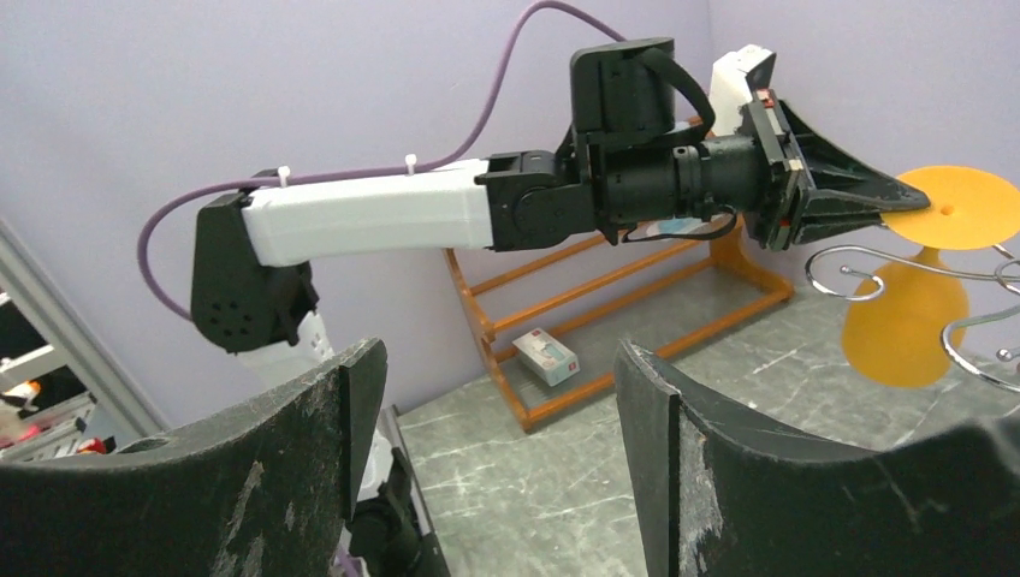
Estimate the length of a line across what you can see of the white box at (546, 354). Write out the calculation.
Physical size ≈ 6.1 cm
Edges: (533, 371), (558, 342)
Size in pixels = sqrt((558 - 533)^2 + (371 - 342)^2) = 38 px
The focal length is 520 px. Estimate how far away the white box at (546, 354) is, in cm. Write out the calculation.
Depth = focal length * physical size / size in pixels = 520 * 6.1 / 38 = 83.5 cm
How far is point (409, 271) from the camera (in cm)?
80.0
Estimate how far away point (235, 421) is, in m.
0.089
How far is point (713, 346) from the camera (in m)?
0.803
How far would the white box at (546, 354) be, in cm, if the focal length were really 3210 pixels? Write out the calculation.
Depth = focal length * physical size / size in pixels = 3210 * 6.1 / 38 = 515.3 cm
